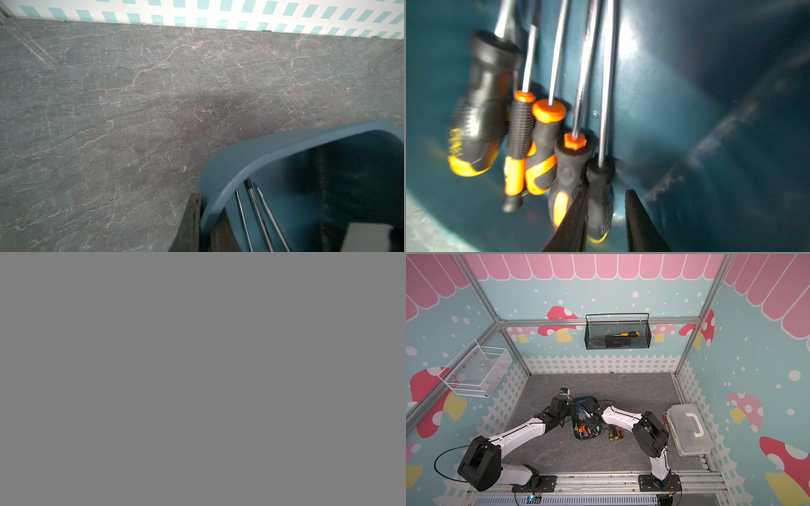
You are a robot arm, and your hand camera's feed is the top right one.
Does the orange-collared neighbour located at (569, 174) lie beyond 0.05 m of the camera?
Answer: yes
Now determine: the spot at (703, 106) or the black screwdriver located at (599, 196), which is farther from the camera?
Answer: the black screwdriver located at (599, 196)
